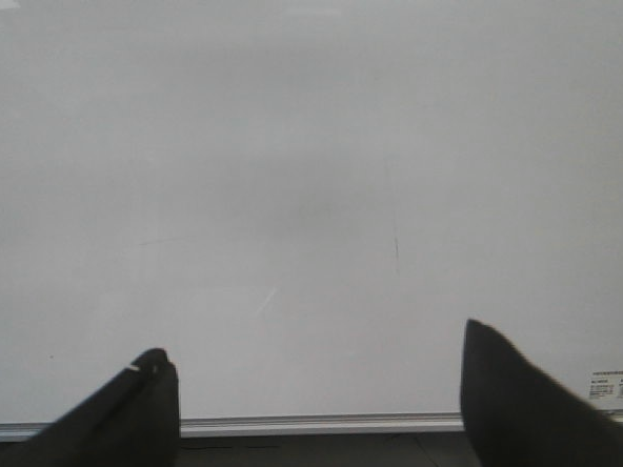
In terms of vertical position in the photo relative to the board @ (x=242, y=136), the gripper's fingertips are further down.
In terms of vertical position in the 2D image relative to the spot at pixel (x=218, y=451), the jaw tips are further up.
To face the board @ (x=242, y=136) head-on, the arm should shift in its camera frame up.
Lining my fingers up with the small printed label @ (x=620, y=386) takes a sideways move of 235 mm to the right.
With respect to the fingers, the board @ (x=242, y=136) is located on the left.
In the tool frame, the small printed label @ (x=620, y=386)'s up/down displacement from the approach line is 179 mm down.
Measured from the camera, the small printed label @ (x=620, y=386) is 408 mm away.
